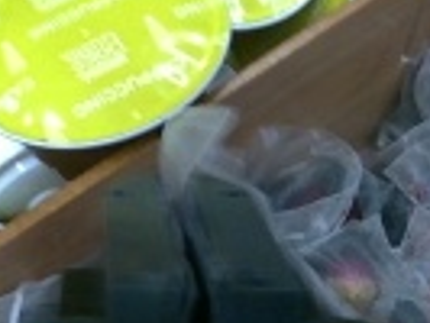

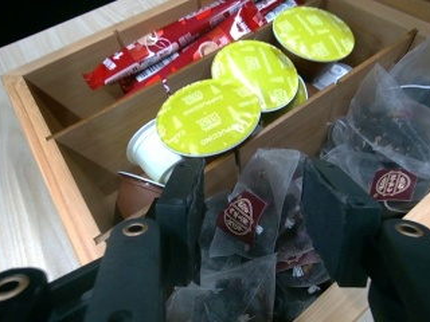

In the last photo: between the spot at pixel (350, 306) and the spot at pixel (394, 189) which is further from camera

The spot at pixel (394, 189).

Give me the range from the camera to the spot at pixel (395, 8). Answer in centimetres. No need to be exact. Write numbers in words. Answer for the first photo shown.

Fifteen centimetres.

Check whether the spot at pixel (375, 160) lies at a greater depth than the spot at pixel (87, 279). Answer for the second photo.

Yes.

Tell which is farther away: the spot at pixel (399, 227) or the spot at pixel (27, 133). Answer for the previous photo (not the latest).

The spot at pixel (399, 227).

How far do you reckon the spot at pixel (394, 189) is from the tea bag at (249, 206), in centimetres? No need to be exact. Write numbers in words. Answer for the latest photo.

Seven centimetres.

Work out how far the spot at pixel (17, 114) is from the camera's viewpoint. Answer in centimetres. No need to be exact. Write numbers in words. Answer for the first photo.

Twelve centimetres.

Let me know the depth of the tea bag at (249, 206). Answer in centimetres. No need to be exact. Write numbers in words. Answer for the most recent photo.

Twelve centimetres.

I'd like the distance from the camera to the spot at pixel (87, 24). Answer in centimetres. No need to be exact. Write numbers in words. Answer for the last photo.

Thirty-seven centimetres.

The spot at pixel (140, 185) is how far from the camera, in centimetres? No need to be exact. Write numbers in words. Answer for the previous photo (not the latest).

Eleven centimetres.

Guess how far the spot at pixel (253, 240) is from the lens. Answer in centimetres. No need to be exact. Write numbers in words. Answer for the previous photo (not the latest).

Nine centimetres.

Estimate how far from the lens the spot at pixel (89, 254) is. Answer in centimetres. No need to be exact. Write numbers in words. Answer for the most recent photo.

Eleven centimetres.

